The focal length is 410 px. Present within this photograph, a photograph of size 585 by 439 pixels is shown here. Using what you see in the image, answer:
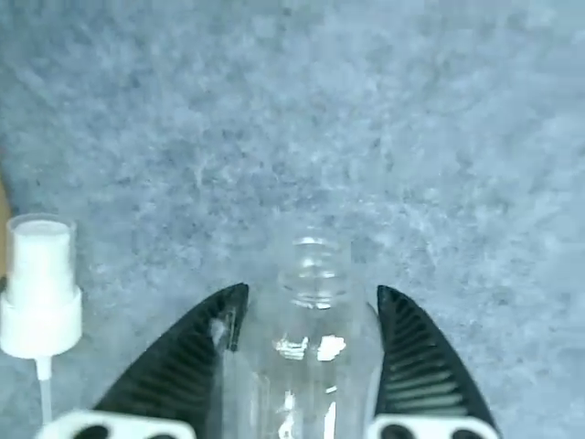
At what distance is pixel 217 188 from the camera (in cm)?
12.4

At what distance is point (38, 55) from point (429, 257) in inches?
4.96

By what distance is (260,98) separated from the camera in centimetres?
11.4

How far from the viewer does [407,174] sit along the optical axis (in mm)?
121

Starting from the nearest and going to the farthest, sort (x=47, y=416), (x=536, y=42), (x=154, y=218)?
(x=536, y=42) < (x=154, y=218) < (x=47, y=416)

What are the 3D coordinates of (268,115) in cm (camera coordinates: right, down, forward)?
(-1.0, -2.9, 11.5)

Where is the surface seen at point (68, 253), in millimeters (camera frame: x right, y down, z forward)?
(-71, 10, 126)

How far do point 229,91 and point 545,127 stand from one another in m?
0.088

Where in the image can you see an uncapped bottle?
(315, 269)

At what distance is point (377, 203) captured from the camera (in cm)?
12.5

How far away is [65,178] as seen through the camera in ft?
0.405

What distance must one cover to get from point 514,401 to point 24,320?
0.168 meters

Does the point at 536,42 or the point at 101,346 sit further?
the point at 101,346

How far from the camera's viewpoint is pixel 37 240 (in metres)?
0.119

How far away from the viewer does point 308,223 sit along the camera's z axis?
0.128 meters

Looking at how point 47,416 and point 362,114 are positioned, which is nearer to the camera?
point 362,114

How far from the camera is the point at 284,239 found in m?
0.130
